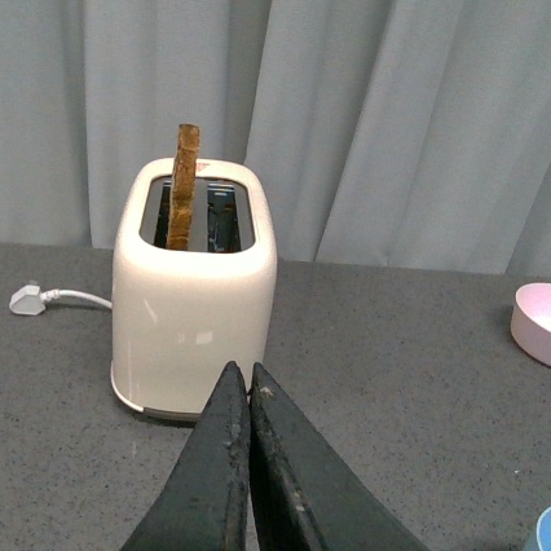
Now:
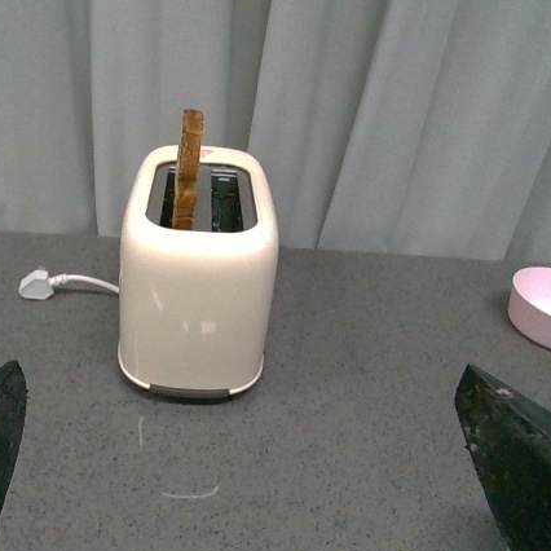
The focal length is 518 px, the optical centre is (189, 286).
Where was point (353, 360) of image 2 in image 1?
[353, 379]
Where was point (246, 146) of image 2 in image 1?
[244, 157]
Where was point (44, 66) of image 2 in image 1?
[37, 75]
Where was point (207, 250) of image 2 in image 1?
[203, 271]
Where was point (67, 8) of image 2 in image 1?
[61, 16]
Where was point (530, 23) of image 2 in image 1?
[534, 35]
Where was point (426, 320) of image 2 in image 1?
[427, 336]
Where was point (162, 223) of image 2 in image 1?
[156, 240]
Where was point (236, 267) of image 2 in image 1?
[232, 289]
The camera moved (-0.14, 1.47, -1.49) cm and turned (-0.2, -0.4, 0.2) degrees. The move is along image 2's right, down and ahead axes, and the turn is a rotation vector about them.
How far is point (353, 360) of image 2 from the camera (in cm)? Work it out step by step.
In image 1: (353, 379)
Lens distortion: small
Corrected for the turn = (353, 379) rotated by (0.2, 0.4, -0.2) degrees = (357, 377)
Parallax in y = 377 - 360 = 17 px
Pixels from centre = 377 - 286 = 91 px
Depth = (focal length · move down - pixels from centre · move ahead) / parallax = (518 · 1.47 - 91 · (-1.49)) / 17 = (761.46 - (-135.59)) / 17 = 897.05 / 17 = 52.8 cm
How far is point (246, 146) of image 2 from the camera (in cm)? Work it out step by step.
In image 1: (244, 157)
Lens distortion: small
Corrected for the turn = (244, 157) rotated by (0.2, 0.4, -0.2) degrees = (247, 155)
Parallax in y = 155 - 146 = 9 px, too small to triangulate
Estimated depth ≈ 64.7 cm
